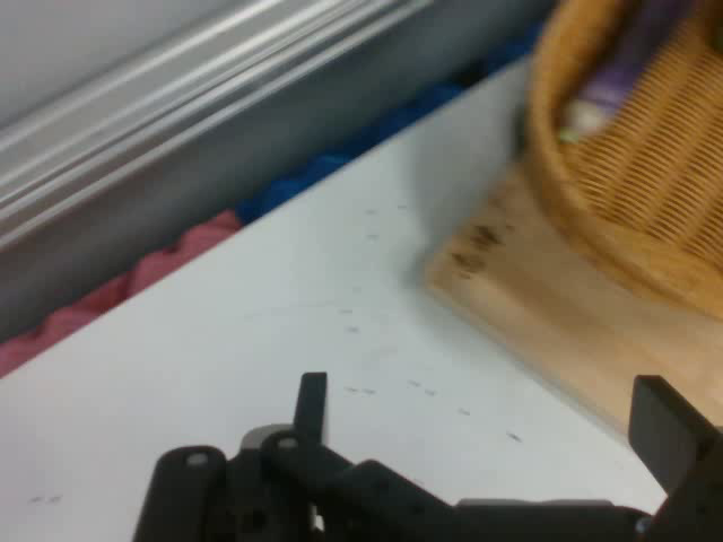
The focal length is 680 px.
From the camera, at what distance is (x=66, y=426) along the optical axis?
0.41m

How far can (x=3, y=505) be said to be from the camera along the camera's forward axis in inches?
15.46

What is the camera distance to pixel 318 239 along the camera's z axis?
1.480ft

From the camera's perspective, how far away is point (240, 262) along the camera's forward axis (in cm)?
44.5

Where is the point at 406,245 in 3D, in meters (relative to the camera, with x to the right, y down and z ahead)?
(0.029, -0.016, 0.452)

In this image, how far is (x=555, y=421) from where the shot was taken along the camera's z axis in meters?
0.42

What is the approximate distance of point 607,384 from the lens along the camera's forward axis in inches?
16.66

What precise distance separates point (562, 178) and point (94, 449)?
30.9 cm

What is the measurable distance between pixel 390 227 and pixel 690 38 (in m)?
0.23

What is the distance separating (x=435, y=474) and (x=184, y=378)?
0.16m

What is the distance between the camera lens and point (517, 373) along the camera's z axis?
1.399 feet

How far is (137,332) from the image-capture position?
1.405 feet

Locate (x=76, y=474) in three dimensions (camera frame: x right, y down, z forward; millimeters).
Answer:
(-166, 119, 400)

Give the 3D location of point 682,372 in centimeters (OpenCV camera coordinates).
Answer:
(19.8, 6.3, 42.7)

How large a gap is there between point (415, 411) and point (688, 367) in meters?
0.17

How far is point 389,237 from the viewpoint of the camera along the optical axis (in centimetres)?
45.3

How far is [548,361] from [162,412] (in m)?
0.24

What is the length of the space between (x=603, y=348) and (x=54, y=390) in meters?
0.34
